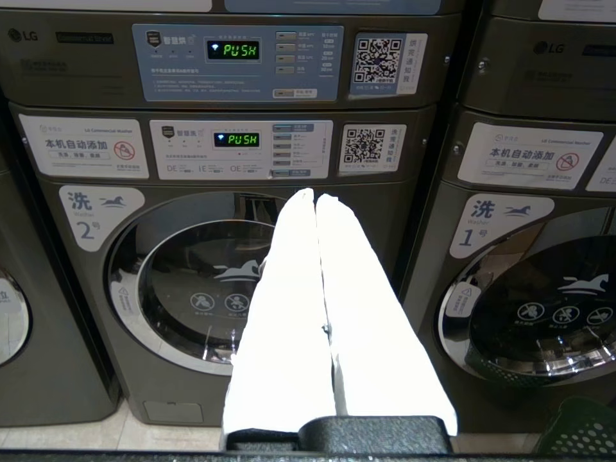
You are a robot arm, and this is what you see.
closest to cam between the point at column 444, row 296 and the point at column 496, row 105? the point at column 496, row 105
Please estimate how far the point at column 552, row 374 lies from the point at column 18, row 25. approximately 120.6 cm
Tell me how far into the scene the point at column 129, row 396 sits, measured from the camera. approximately 110.9 cm
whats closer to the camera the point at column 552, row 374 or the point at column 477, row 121 the point at column 477, row 121
